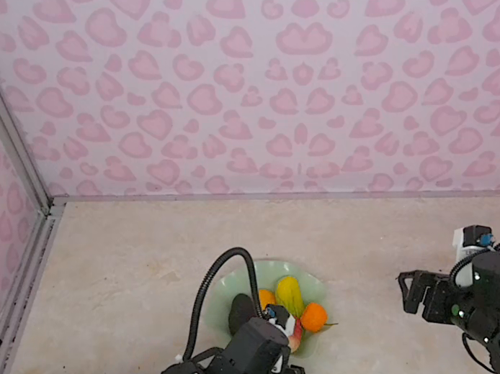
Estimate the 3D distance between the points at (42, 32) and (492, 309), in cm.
87.9
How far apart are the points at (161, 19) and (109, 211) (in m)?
0.454
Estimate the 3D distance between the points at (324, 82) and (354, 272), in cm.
38.4
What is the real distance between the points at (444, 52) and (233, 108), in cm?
41.8
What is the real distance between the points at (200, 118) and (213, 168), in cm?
13.8
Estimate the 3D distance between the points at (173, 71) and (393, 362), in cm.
68.3
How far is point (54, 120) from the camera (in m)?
1.110
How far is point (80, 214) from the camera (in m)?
1.209
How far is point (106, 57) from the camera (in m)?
1.005
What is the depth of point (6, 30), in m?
0.957
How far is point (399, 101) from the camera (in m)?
1.088
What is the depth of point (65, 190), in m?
1.265
